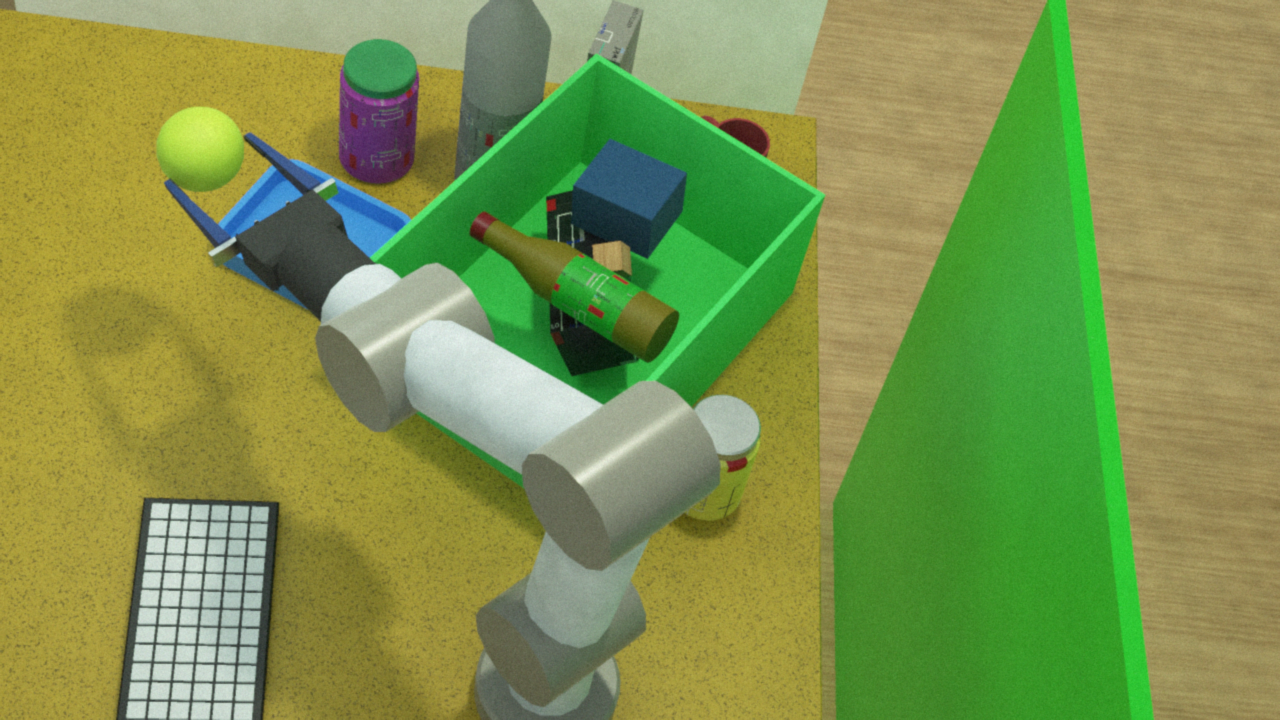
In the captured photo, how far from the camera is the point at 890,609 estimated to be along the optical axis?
251.9cm

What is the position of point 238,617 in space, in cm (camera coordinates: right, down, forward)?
(-37.7, 24.2, 176.6)

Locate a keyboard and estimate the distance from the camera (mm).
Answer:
(200, 611), 1768 mm

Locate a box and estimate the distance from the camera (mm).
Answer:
(628, 198), 1937 mm

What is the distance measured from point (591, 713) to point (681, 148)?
647mm

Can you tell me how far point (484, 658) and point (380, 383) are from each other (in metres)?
0.358

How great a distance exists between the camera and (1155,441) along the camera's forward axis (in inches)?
124.54

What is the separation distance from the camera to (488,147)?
6.687ft

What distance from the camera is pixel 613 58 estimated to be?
2.050m

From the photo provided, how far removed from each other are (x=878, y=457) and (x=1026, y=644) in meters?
0.812

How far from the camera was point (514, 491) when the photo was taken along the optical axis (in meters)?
1.909

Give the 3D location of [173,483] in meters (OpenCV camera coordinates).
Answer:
(-0.462, 0.122, 1.859)

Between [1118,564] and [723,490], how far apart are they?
1.296 feet

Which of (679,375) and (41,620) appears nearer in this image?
(41,620)

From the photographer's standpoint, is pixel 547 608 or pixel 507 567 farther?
pixel 507 567

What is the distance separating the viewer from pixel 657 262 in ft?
6.906

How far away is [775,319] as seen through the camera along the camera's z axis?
2085mm

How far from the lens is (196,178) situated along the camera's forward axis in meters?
1.741

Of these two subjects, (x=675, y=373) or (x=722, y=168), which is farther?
(x=722, y=168)
